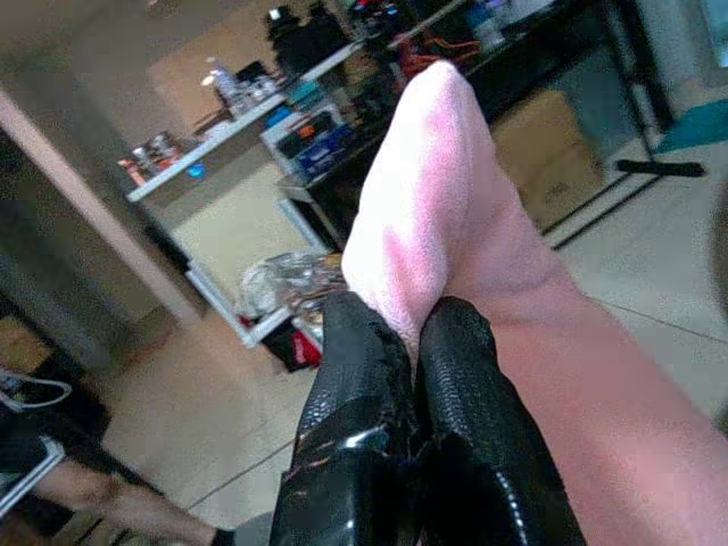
Of the spot at pixel (433, 121) and the spot at pixel (505, 179), the one nearer the lens is the spot at pixel (433, 121).
Of the spot at pixel (108, 496) and the spot at pixel (361, 287), the one nearer the lens is the spot at pixel (361, 287).
Of the spot at pixel (400, 360) and the spot at pixel (457, 230), the one nearer the lens is the spot at pixel (400, 360).
The camera is separated from the spot at pixel (402, 120) by 3.7 in.
The vector from the spot at pixel (361, 287) to the spot at pixel (433, 121) has a length of 1.4 in.
